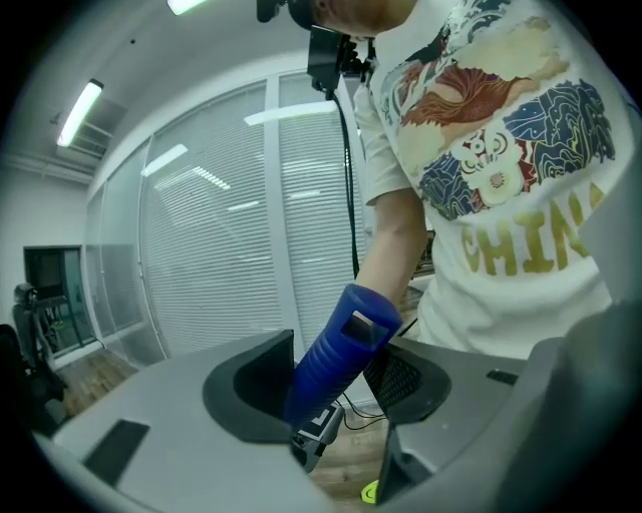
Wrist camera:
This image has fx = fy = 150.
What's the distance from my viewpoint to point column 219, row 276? Approximately 78.5 cm.
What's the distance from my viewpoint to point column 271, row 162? Approximately 73.7 cm.
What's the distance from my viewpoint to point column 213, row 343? Approximately 81.1 cm.
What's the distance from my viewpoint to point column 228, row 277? Approximately 78.5 cm.
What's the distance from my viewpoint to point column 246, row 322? Approximately 80.2 cm.
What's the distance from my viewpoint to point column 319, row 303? Approximately 79.3 cm.
